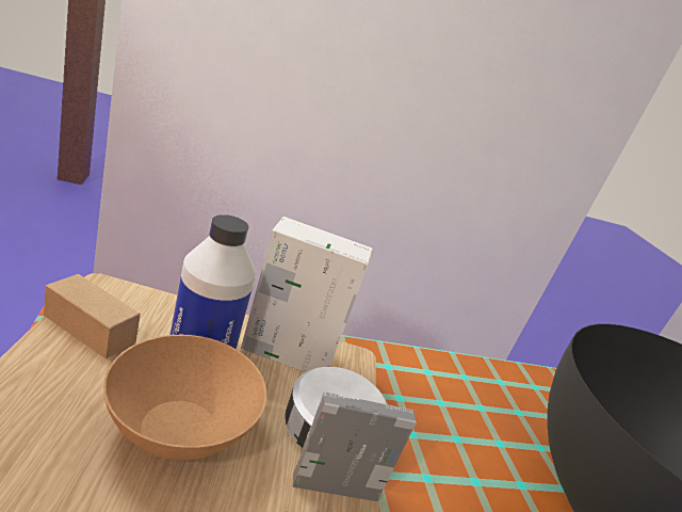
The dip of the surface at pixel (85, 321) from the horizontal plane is 90°.
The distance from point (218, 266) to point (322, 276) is 92 millimeters.
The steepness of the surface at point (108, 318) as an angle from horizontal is 1°.
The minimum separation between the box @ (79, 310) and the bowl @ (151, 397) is 42 millimeters.
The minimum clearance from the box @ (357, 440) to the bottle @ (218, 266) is 118 millimeters.
